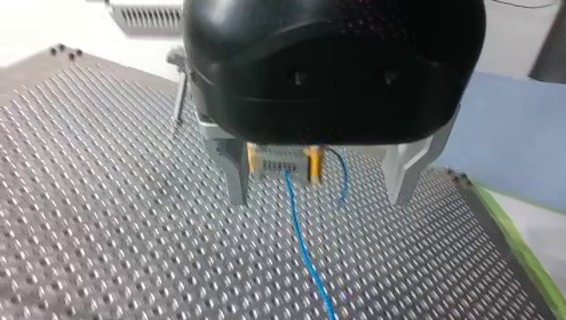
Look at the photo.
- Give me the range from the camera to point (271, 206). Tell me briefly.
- The estimated depth of point (271, 206) from the camera is 521 millimeters.
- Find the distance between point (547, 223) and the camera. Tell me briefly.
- In this image, the depth of point (547, 223) is roughly 771 millimeters.
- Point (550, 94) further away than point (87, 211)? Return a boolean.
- true
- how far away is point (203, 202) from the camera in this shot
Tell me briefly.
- The estimated depth of point (203, 202) from the camera is 481 millimeters.
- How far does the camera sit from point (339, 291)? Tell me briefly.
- The z-distance from the camera to point (339, 291) is 427 millimeters.
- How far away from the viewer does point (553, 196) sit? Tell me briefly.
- From the viewpoint of this photo, point (553, 196) is 891 millimeters away.
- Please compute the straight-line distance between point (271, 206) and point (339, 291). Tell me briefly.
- Measured in 3D, the distance from point (271, 206) to point (339, 291) is 146 millimeters.
